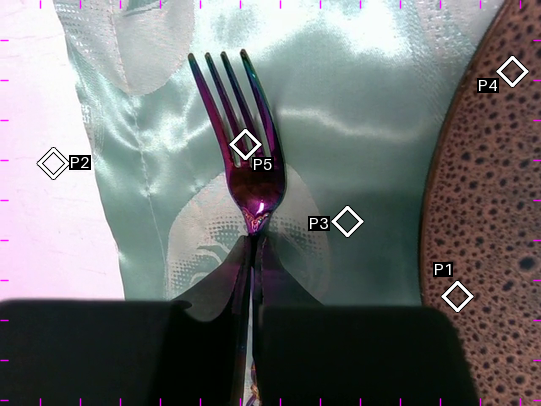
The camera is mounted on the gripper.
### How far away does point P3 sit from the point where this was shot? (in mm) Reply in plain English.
It's about 125 millimeters away.

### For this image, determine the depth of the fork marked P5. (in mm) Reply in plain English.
I'd say 130 millimeters.

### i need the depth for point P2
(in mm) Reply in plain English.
Close to 190 millimeters.

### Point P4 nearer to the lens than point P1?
yes

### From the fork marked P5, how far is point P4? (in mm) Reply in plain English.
Just about 86 millimeters.

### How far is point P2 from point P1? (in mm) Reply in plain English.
They're about 211 millimeters apart.

